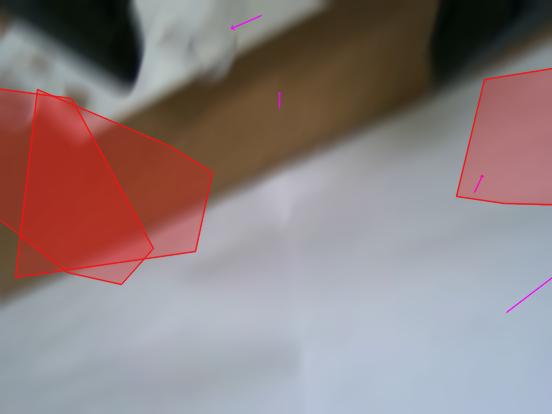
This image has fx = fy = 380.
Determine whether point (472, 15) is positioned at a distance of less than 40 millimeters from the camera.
no

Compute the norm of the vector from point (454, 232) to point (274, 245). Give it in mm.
131

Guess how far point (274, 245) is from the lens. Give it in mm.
298

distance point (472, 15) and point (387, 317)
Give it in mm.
178

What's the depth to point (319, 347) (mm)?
230

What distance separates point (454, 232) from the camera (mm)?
229

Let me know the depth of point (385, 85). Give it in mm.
294

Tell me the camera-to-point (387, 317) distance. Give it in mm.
219

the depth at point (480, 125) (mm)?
269

